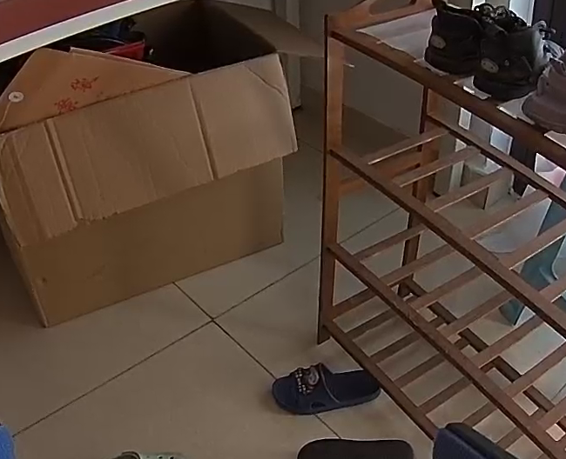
How much farther from the camera is the spot at <293, 300> than the spot at <38, 136>?
35 cm
depth from camera for the spot at <42, 365>
127 cm
Camera-to-spot at <232, 387> range?
123 cm
what's the real distance the spot at <501, 325> to the spot at <181, 325>
69 cm
Estimate the distance from the camera to the spot at <501, 325>.
135 cm
Checking: how far is the spot at <259, 55> from my camera right now?
134 cm
Could you tell me how far apart the spot at <232, 387> and the spot at <293, 300> really are?
27 cm
